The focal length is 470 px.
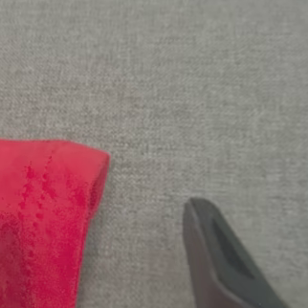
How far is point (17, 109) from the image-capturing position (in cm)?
13.5

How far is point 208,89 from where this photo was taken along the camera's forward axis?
0.137 metres

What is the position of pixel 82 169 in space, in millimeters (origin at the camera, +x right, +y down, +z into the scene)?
(-18, 4, 118)

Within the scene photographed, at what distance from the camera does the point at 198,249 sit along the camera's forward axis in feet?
0.316

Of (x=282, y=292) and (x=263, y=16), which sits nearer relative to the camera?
(x=282, y=292)

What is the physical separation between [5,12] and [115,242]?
0.293 ft

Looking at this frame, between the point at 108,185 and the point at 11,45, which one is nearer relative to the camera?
the point at 108,185

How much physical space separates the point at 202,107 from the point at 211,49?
0.82 inches

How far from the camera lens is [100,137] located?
130mm

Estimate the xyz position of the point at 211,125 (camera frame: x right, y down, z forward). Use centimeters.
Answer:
(1.5, -0.8, 13.1)

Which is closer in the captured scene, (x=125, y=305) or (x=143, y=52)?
(x=125, y=305)

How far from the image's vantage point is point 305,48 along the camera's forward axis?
14.3 cm

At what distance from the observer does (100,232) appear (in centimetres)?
11.7

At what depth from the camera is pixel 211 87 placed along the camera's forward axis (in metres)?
0.138

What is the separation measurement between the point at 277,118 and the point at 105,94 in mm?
47

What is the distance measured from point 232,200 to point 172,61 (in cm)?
4.7

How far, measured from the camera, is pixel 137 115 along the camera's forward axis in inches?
5.25
